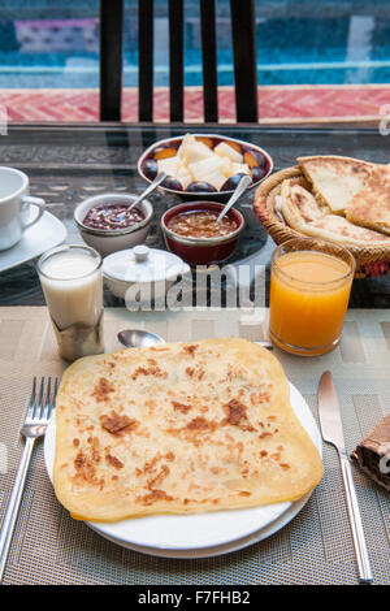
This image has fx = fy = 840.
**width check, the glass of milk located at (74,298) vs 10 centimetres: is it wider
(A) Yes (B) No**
(B) No

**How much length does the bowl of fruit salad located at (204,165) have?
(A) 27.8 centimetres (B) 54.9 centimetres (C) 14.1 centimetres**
(C) 14.1 centimetres

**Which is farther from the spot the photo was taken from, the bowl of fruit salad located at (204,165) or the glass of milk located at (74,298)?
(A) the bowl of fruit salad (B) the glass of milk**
(A) the bowl of fruit salad

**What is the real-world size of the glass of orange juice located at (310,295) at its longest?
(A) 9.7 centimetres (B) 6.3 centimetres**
(A) 9.7 centimetres

